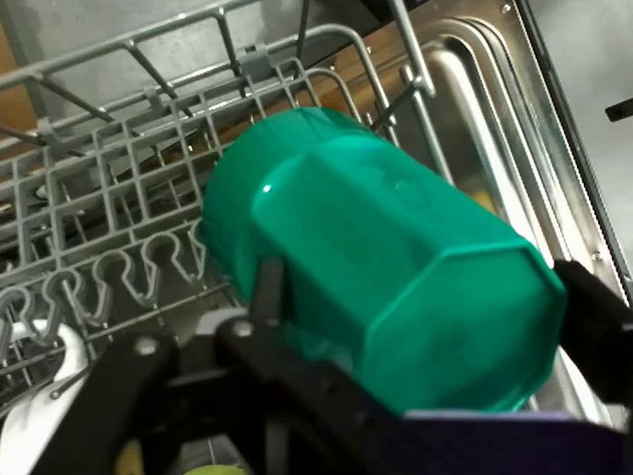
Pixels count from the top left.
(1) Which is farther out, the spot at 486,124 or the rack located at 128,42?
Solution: spot at 486,124
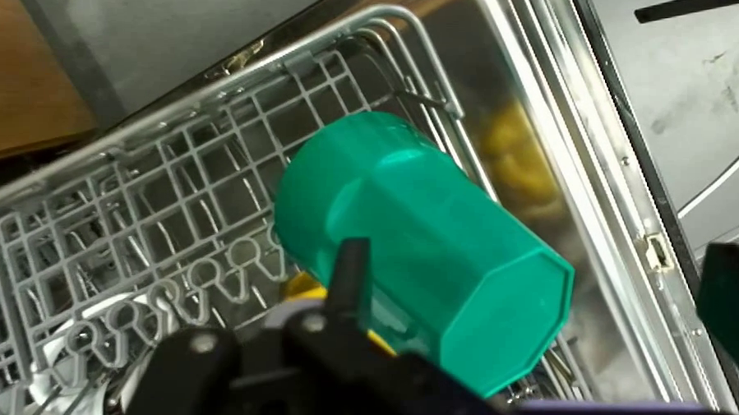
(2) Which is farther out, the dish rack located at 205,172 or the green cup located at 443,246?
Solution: dish rack
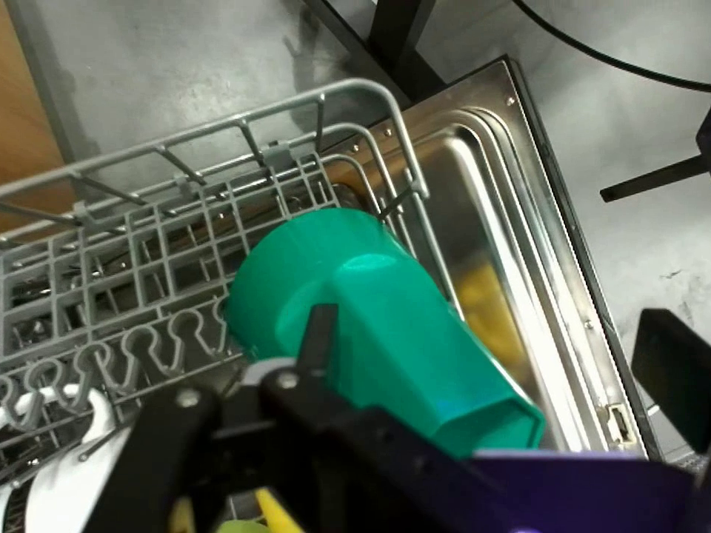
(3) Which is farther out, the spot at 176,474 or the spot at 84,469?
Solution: spot at 84,469
